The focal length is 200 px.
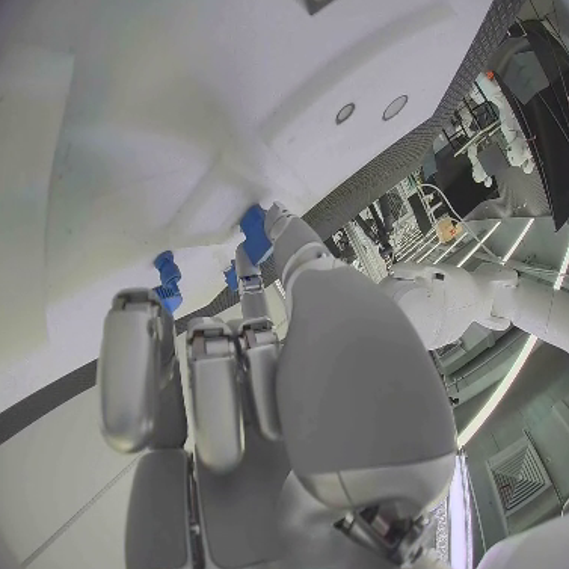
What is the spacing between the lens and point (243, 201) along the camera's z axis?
0.127 meters

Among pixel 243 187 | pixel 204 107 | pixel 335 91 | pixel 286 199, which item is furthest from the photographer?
pixel 286 199

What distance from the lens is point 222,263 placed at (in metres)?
0.209

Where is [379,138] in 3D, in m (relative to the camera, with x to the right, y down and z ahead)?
(0.080, -0.103, 0.149)

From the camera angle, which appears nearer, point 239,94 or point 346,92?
point 239,94

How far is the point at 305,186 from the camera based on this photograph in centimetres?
16.2

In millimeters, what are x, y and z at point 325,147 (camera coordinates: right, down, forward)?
(26, -72, 121)

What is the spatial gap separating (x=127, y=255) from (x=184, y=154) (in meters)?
0.056

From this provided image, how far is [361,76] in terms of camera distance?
0.073 m

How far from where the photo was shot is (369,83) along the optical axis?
0.080m

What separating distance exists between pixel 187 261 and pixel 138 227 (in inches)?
2.77

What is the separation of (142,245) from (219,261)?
10.7cm

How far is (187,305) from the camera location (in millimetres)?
256

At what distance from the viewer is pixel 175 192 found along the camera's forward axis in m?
0.082

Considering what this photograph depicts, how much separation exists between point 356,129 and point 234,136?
3.44 inches

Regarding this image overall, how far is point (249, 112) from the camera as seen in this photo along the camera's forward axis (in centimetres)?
6.9

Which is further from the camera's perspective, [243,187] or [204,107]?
[243,187]

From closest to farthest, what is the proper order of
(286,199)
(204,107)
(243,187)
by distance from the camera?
(204,107), (243,187), (286,199)

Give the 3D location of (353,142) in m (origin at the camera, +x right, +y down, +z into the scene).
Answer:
(0.051, -0.087, 0.135)

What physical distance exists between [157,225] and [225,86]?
0.065 m

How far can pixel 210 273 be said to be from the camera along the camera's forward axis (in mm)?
213
